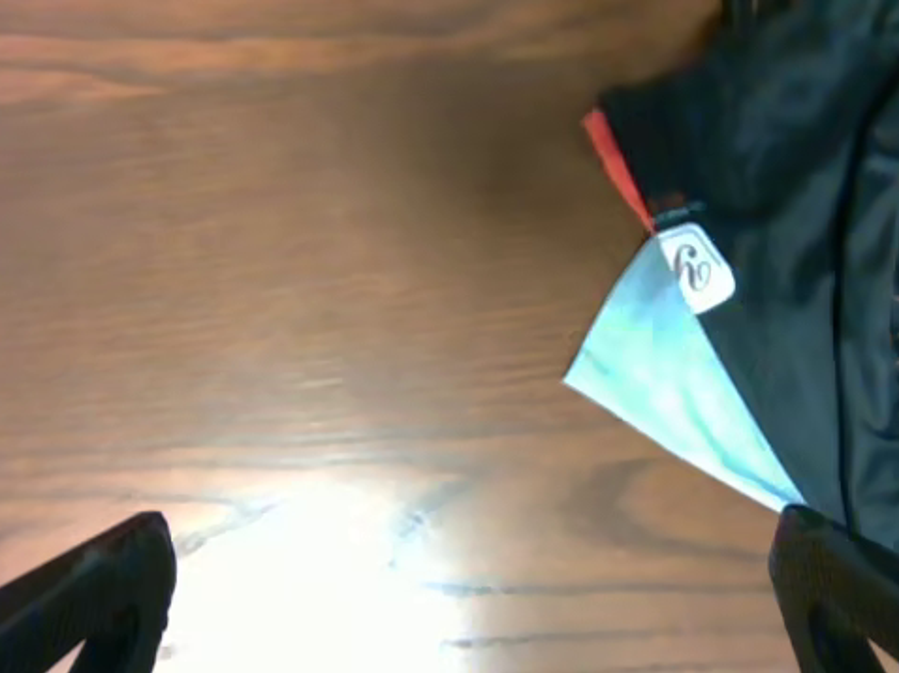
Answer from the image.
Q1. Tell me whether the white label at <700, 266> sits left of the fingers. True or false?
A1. false

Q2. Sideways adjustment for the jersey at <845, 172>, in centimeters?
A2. 15.8 right

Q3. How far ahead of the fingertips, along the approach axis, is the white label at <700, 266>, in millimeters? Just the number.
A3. 170

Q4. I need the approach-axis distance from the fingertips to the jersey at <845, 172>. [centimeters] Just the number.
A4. 18.9

